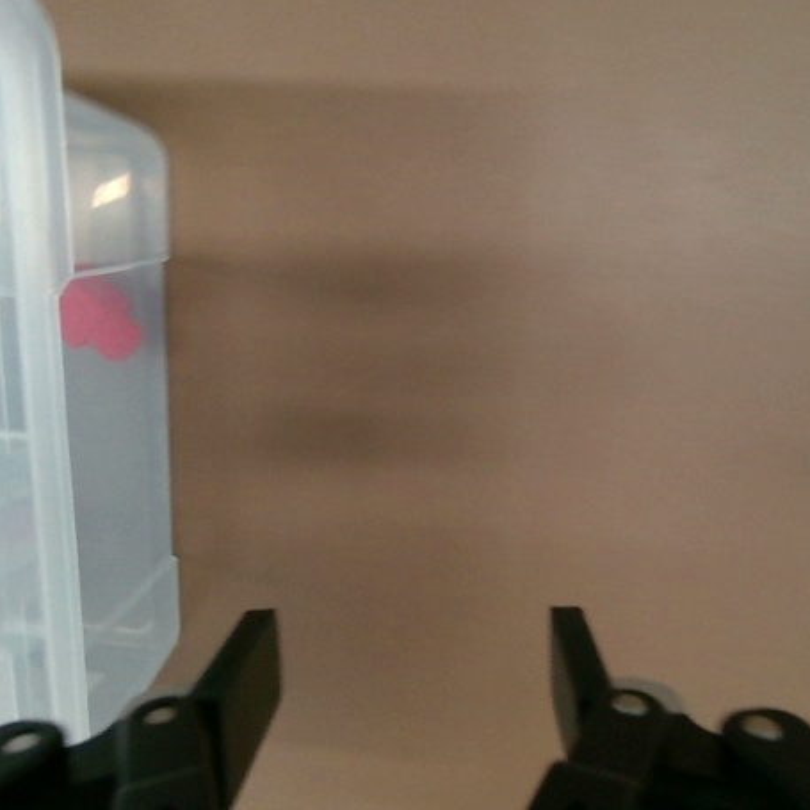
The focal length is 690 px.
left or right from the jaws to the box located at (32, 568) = left
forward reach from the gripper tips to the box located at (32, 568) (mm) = 94
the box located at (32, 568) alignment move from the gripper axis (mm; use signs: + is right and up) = -149, -20
